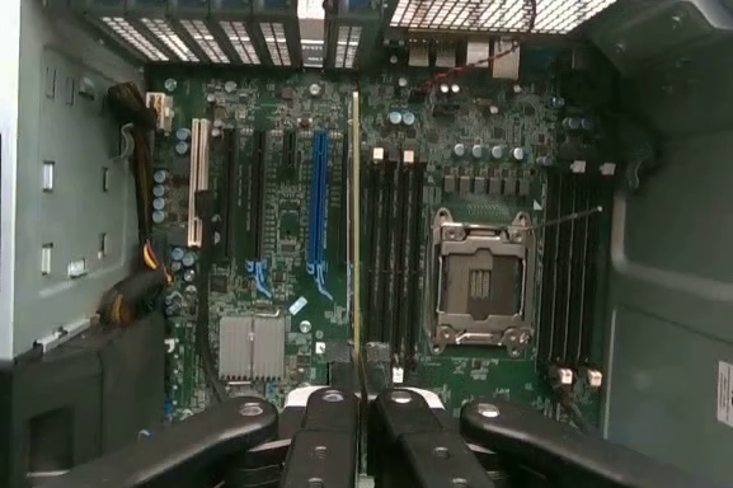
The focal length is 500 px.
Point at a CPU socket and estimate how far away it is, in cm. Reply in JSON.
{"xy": [480, 287], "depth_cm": 34.9}
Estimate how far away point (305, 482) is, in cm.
7.5
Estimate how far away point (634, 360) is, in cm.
32.2
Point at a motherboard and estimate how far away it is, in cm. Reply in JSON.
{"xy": [480, 231], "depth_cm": 34.8}
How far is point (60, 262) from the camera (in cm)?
24.3
